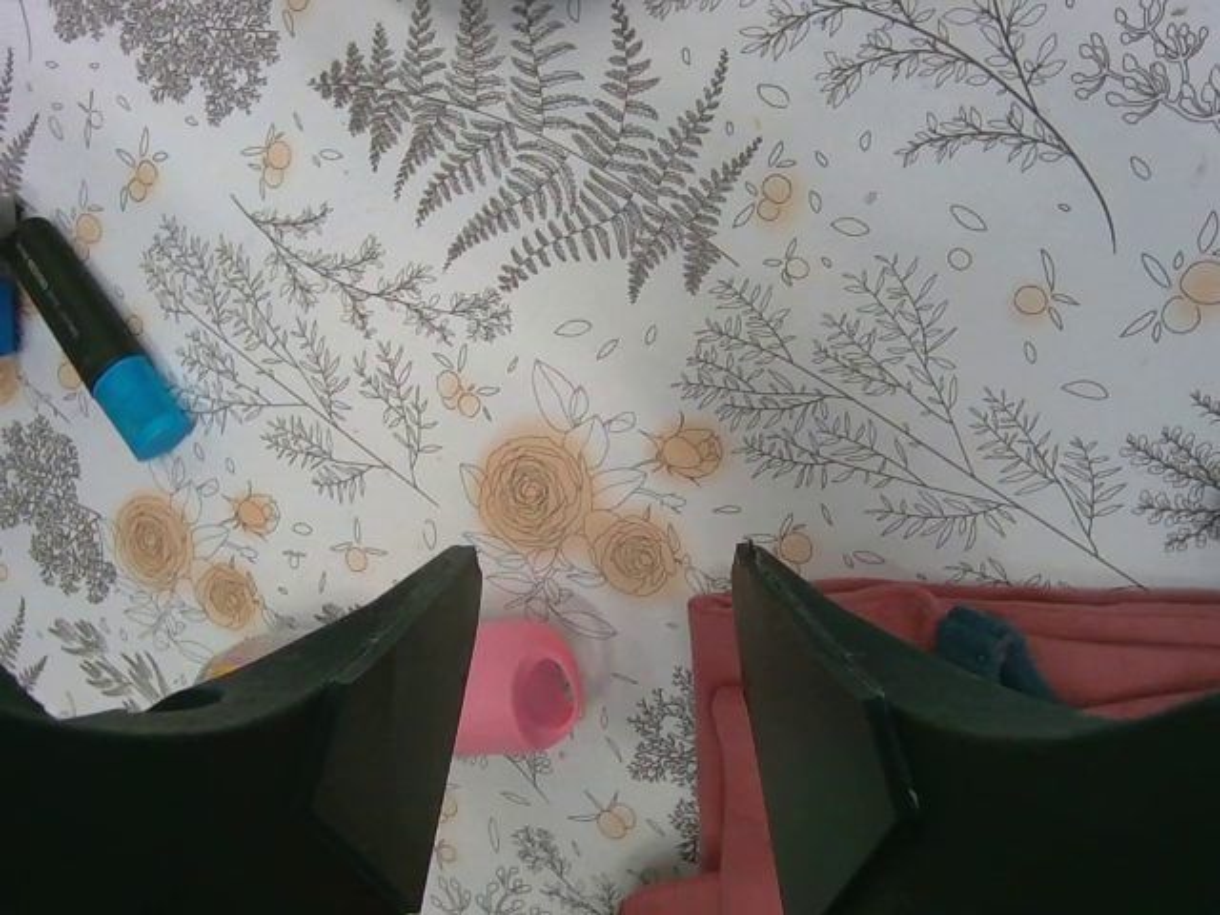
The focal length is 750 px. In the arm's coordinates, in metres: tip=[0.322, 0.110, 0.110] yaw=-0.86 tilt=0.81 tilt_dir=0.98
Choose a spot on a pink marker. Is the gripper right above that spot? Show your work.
Pink marker: at (523, 704)
Going straight down, the gripper lands at: (688, 497)
Offset right in the image: about -0.044 m
Offset up in the image: about -0.060 m
Image right, in the arm's axes = (cos(yaw), sin(yaw)) = (cos(-0.86), sin(-0.86)) = (0.652, -0.758)
Image up, in the arm's axes = (-sin(yaw), cos(yaw)) = (0.758, 0.652)
Move = offset right * image right + offset up * image up = -0.044 * (0.652, -0.758) + (-0.060) * (0.758, 0.652) = (-0.074, -0.006) m
Target = tip + move = (0.322, 0.110) + (-0.074, -0.006) = (0.248, 0.104) m
Length of the move = sqrt((-0.074)^2 + (-0.006)^2) = 0.074 m
Lined up (within 0.02 m)? 0.074 >= 0.02, so no
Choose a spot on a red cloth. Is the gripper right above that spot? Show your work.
Red cloth: at (1116, 652)
Going straight down, the gripper lands at: (688, 497)
Offset right in the image: about 0.117 m
Offset up in the image: about -0.034 m
Image right, in the arm's axes = (cos(yaw), sin(yaw)) = (cos(-0.86), sin(-0.86)) = (0.652, -0.758)
Image up, in the arm's axes = (-sin(yaw), cos(yaw)) = (0.758, 0.652)
Move = offset right * image right + offset up * image up = 0.117 * (0.652, -0.758) + (-0.034) * (0.758, 0.652) = (0.051, -0.111) m
Target = tip + move = (0.322, 0.110) + (0.051, -0.111) = (0.373, -0.001) m
Length of the move = sqrt(0.051^2 + (-0.111)^2) = 0.122 m
Lined up (within 0.02 m)? 0.122 >= 0.02, so no
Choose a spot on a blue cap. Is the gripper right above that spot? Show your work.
Blue cap: at (134, 391)
Going straight down, the gripper lands at: (688, 497)
Offset right in the image: about -0.210 m
Offset up in the image: about 0.035 m
Image right, in the arm's axes = (cos(yaw), sin(yaw)) = (cos(-0.86), sin(-0.86)) = (0.652, -0.758)
Image up, in the arm's axes = (-sin(yaw), cos(yaw)) = (0.758, 0.652)
Move = offset right * image right + offset up * image up = -0.210 * (0.652, -0.758) + 0.035 * (0.758, 0.652) = (-0.110, 0.182) m
Target = tip + move = (0.322, 0.110) + (-0.110, 0.182) = (0.212, 0.292) m
Length of the move = sqrt((-0.110)^2 + 0.182^2) = 0.213 m
Lined up (within 0.02 m)? 0.213 >= 0.02, so no
